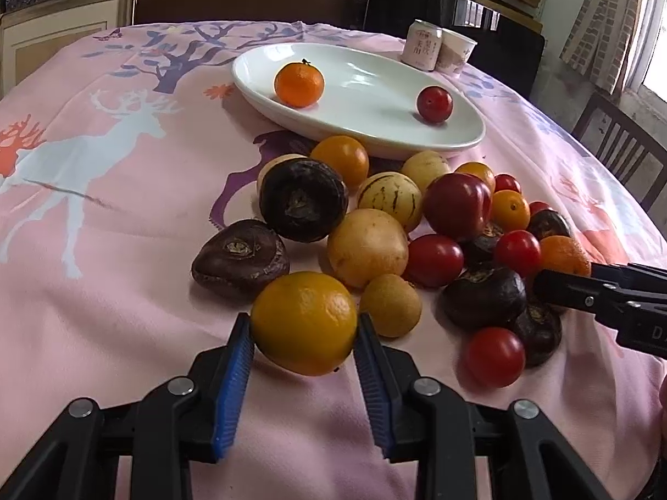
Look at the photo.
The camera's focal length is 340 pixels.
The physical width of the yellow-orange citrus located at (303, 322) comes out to 36 mm.
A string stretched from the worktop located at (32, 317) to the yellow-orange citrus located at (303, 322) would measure 123 mm.
